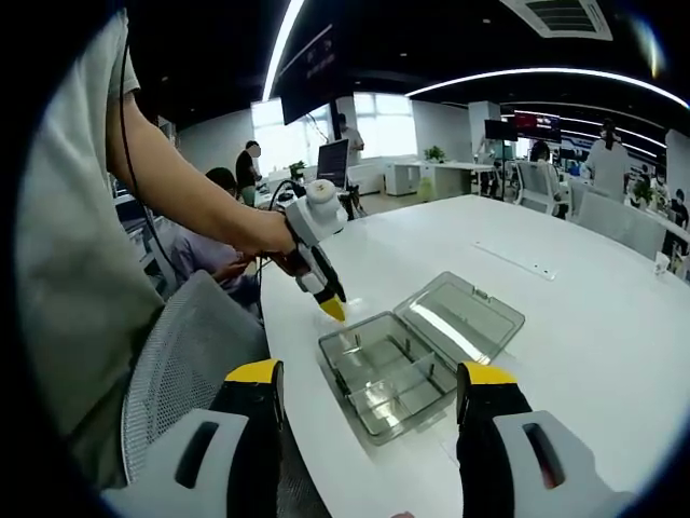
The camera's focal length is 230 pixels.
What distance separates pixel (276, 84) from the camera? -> 8.5 feet.
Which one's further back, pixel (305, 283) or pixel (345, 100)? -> Pixel (345, 100).
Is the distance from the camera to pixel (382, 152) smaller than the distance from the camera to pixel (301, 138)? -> Nope.
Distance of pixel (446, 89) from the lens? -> 12.7 feet.
